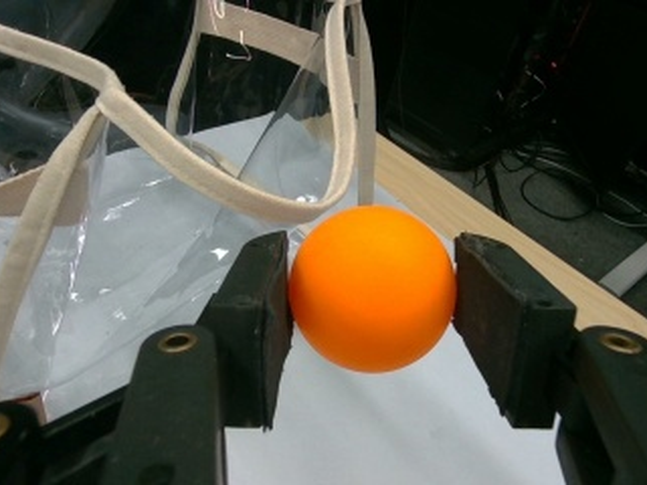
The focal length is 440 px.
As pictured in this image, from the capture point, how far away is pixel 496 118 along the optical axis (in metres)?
1.62

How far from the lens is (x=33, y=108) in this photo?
0.999ft

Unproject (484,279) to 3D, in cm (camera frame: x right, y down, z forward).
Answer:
(3.1, 0.7, 8.3)

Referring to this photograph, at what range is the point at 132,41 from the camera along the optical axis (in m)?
0.32

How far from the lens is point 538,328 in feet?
0.23

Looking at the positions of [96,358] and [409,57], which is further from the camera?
[409,57]

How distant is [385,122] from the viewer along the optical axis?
1696 mm

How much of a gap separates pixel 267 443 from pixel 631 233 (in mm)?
1609

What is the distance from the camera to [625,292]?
4.067 ft

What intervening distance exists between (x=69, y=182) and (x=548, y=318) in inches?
6.31

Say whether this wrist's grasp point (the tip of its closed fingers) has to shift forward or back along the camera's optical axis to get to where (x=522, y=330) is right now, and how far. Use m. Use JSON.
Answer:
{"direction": "back", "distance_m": 0.042}

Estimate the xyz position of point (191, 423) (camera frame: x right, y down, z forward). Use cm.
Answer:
(-1.6, 2.1, 5.2)

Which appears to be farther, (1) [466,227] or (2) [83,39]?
(1) [466,227]

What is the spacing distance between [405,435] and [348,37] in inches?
9.04

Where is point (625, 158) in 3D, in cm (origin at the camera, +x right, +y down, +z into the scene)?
(94.7, -26.3, 133.7)

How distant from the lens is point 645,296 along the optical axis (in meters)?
1.24

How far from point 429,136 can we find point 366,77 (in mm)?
1508

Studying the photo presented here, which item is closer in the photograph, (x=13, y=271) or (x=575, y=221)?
(x=13, y=271)

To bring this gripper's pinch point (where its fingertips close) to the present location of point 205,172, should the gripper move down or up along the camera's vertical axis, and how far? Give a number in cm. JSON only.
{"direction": "up", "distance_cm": 2.8}

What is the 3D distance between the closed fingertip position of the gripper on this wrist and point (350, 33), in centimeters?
16.6

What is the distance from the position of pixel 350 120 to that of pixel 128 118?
84 mm

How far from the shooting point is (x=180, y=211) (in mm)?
388

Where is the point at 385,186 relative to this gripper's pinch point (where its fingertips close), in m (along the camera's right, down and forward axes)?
(0.055, -0.066, 0.363)

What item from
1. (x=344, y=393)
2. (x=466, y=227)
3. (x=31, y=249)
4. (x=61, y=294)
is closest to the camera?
(x=31, y=249)

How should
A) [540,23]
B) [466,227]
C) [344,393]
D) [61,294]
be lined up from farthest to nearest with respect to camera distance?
1. [540,23]
2. [466,227]
3. [61,294]
4. [344,393]

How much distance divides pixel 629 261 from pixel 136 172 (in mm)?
1414

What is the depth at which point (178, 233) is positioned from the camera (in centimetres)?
36.8
